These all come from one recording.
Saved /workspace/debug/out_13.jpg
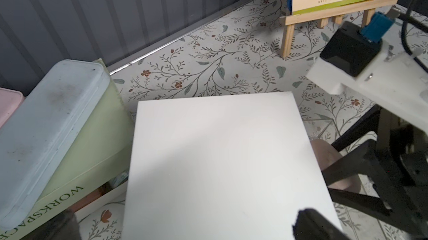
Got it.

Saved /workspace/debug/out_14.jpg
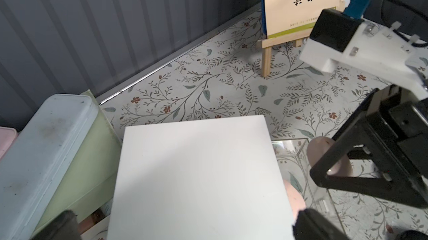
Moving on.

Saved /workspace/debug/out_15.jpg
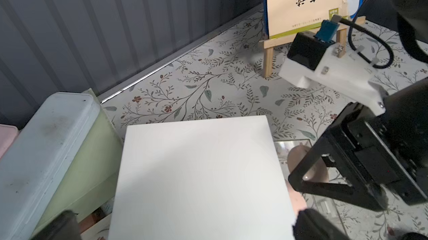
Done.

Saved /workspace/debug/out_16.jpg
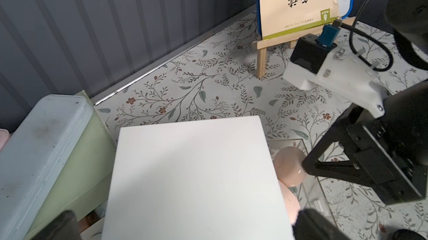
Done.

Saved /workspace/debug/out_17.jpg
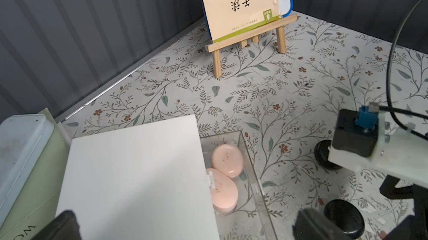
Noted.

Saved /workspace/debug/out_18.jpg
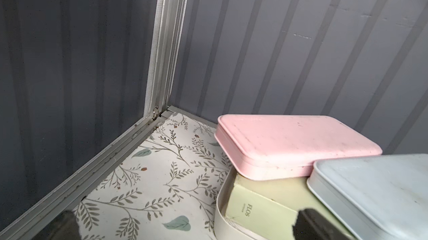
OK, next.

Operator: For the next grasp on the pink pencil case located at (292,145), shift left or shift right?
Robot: right
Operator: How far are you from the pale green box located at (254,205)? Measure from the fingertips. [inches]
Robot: 5.8 inches
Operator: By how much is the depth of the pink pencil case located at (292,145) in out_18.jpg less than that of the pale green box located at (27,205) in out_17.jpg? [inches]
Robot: 2.4 inches
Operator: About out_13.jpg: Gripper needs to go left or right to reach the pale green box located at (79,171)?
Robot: left
